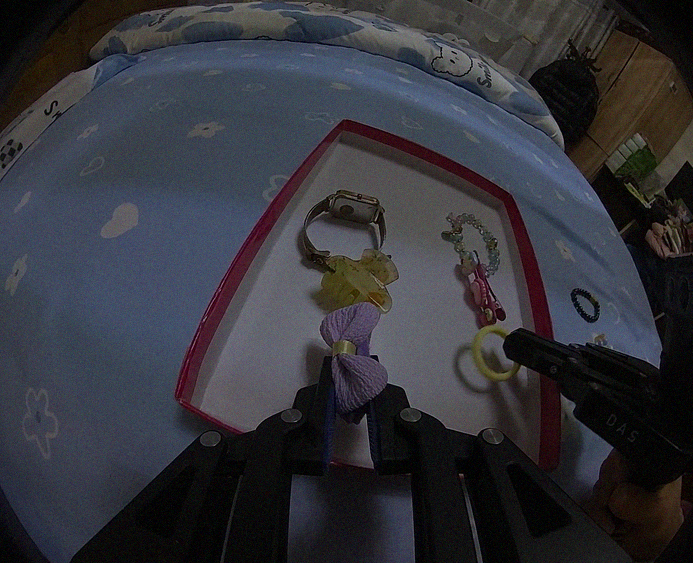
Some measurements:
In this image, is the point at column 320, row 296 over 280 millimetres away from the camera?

no

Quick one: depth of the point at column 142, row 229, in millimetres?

145 millimetres

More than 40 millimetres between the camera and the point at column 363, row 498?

yes

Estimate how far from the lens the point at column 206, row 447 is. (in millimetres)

62 millimetres

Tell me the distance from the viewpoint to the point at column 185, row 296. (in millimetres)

133 millimetres

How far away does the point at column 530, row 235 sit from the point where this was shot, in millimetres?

275 millimetres

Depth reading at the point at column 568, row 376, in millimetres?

105 millimetres

